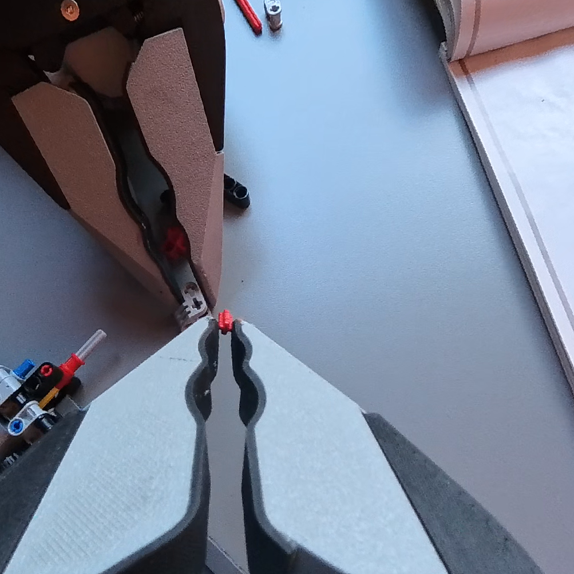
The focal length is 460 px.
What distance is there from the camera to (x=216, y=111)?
0.582ft

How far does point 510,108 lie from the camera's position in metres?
0.242

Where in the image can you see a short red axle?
(225, 322)

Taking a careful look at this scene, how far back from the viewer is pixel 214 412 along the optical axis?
7.54 inches

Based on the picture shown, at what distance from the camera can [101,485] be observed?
0.070m

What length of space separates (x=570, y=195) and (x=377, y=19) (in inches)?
5.27

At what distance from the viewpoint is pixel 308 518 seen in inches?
2.71

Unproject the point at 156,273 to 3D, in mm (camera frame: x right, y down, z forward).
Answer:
(-56, -4, 190)

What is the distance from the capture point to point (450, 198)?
0.229 metres

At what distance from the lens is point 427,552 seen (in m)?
0.066

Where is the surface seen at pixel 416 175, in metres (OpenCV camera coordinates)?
(0.056, -0.047, 0.235)

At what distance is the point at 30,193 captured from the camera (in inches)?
9.66
